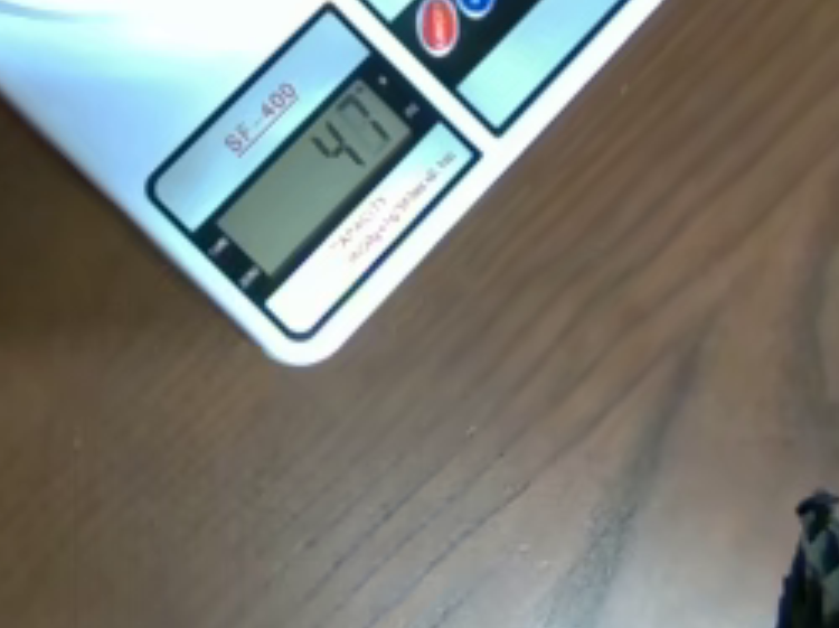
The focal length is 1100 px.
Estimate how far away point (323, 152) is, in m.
0.271
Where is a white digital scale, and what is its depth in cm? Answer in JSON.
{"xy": [297, 62], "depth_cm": 27.2}
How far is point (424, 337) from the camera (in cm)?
28.2
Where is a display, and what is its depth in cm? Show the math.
Position in the image: (354, 136)
Endpoints: (243, 250), (388, 105)
Size in pixels = √((388 − 243)² + (250 − 105)²) = 205 px
True size ≈ 5.1 cm
Depth = focal length × true size / size in pixels = 1100 × 5.1 / 205 = 27.4 cm
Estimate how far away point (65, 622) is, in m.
0.263
